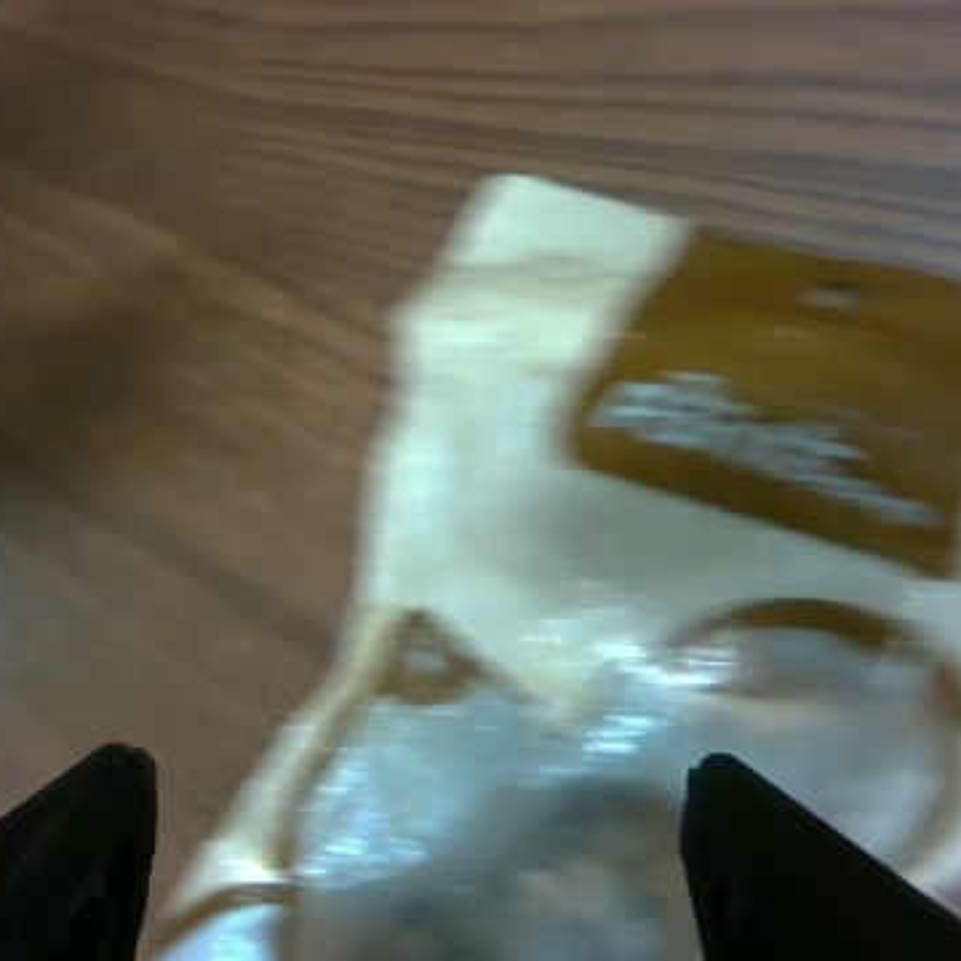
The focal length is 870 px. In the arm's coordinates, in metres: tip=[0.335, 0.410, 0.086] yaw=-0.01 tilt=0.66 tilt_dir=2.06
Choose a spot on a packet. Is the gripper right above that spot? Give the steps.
Packet: pixel (820, 519)
Going straight down, the gripper lands at: (566, 711)
Gap right in the picture ≈ 0.046 m
Gap up in the picture ≈ 0.035 m
Picture right, in the arm's axes = (cos(yaw), sin(yaw)) = (cos(-0.01), sin(-0.01)) = (1.000, -0.010)
Picture up, in the arm's axes = (-sin(yaw), cos(yaw)) = (0.010, 1.000)
Move = gap right × picture right + gap up × picture up = 0.046 × (1.000, -0.010) + 0.035 × (0.010, 1.000) = (0.046, 0.035) m
Goal = tip + move = (0.335, 0.410) + (0.046, 0.035) = (0.381, 0.445) m
Distance to move = √(0.046² + 0.035²) = 0.058 m
Lined up (within 0.02 m)? 0.058 ≥ 0.02, so no
